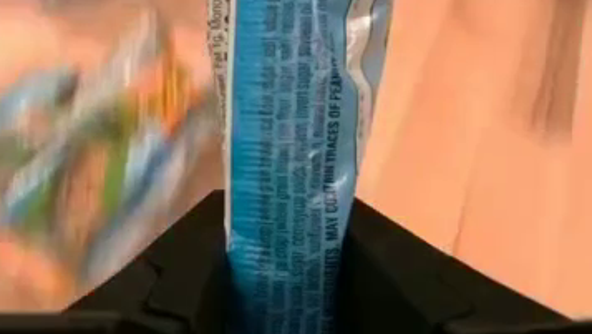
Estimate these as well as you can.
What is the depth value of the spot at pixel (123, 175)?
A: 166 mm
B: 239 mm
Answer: B
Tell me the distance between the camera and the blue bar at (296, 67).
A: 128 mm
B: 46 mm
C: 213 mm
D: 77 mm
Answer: D
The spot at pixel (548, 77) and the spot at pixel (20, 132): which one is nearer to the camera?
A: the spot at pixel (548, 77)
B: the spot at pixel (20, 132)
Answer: B
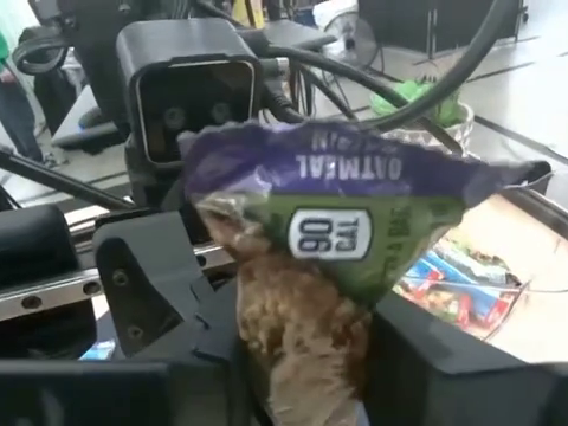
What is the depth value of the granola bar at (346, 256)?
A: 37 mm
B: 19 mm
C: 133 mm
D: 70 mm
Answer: D
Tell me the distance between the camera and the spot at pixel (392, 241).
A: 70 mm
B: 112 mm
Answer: A
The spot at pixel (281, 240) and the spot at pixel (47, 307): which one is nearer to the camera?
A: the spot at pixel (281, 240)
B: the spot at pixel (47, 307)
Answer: A
